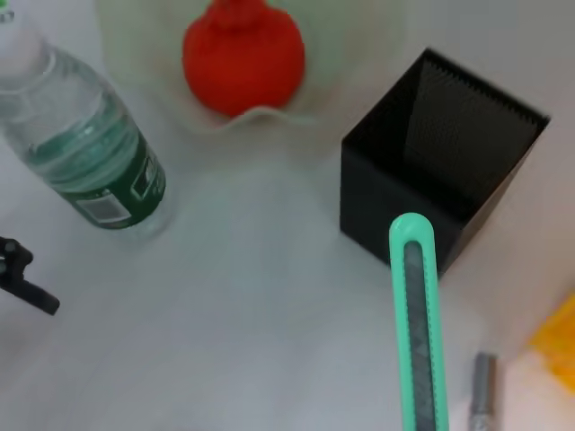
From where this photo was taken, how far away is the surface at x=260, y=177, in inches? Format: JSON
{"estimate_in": 15.1}

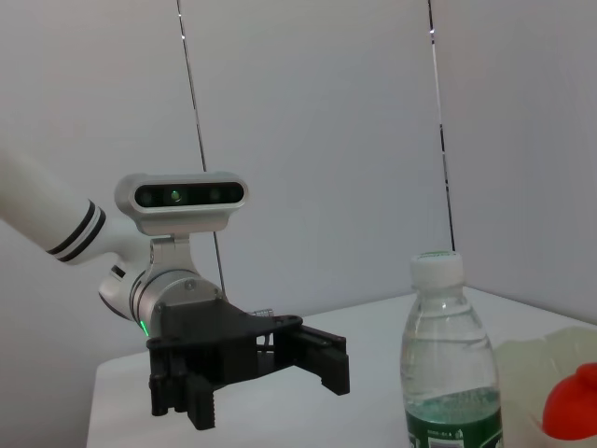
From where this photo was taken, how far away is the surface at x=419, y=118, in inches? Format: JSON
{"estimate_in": 36.9}

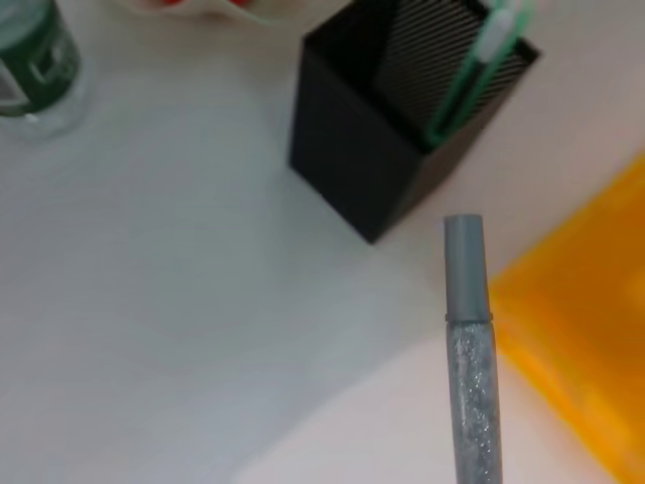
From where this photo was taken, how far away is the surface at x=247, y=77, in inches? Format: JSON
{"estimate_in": 14.3}

